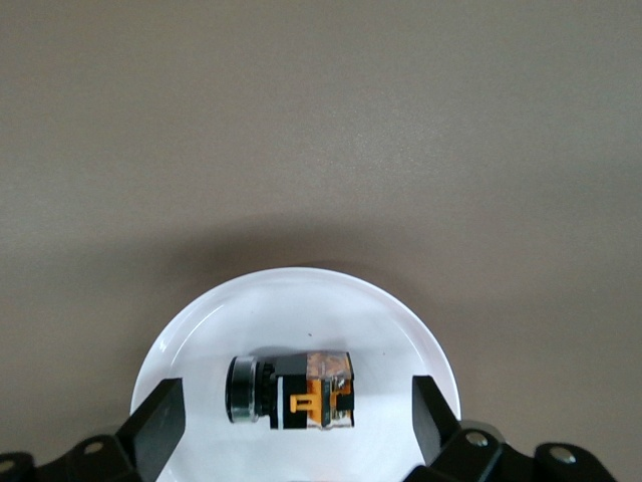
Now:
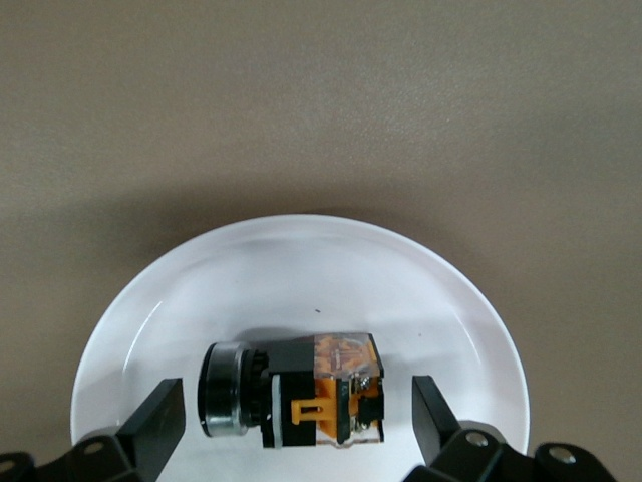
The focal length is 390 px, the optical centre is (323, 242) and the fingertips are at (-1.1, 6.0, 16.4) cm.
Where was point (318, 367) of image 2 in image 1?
[309, 373]
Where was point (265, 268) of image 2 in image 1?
[273, 303]
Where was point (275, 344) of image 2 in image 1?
[279, 358]
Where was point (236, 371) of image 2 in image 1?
[252, 376]
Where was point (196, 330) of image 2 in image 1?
[222, 347]
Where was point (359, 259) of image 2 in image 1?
[341, 299]
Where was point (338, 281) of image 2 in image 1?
[325, 314]
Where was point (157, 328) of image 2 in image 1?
[194, 345]
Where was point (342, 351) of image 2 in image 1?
[326, 363]
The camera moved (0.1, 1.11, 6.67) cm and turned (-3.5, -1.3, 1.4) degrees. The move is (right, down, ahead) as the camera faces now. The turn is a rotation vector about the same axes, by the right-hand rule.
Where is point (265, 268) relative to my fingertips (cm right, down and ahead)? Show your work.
In image 1: (273, 303)
Lens distortion: small
Corrected for the turn = (273, 303) rotated by (3.5, 1.3, -1.4) degrees = (284, 280)
Disparity in x = 284 − 265 = 19 px
Pixels from centre = 284 − 323 = -39 px
Depth = (focal length × move right − pixels from centre × move ahead) / disparity = (390 × 0.1 − (-39) × 6.67) / 19 = (39 − (-260.13)) / 19 = 299.13 / 19 = 15.7 cm
Right of the camera = (x − centre x) × depth / focal length = (265 − 323) × 15.7 / 390 = -2.3 cm
Down from the camera = (y − centre y) × depth / focal length = (268 − 242) × 15.7 / 390 = 1.0 cm
From the fingertips = (right, down, depth) − fingertips = (-2.3, 1.0, 15.7) − (-1.1, 6.0, 16.4) = (-1.2, -5.0, -0.7) cm
If I closed now, would that point be between the fingertips? no
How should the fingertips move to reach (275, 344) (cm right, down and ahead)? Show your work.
In image 1: (279, 358)
Lens distortion: small
Corrected for the turn = (279, 358) rotated by (3.5, 1.3, -1.4) degrees = (291, 333)
Disparity in x = 291 − 275 = 16 px
Pixels from centre = 291 − 323 = -32 px
Depth = (focal length × move right − pixels from centre × move ahead) / disparity = (390 × 0.1 − (-32) × 6.67) / 16 = (39 − (-213.44)) / 16 = 252.44 / 16 = 15.8 cm
Right of the camera = (x − centre x) × depth / focal length = (275 − 323) × 15.8 / 390 = -1.9 cm
Down from the camera = (y − centre y) × depth / focal length = (344 − 242) × 15.8 / 390 = 4.1 cm
From the fingertips = (right, down, depth) − fingertips = (-1.9, 4.1, 15.8) − (-1.1, 6.0, 16.4) = (-0.8, -1.9, -0.6) cm
If I closed now, would that point be between the fingertips? no
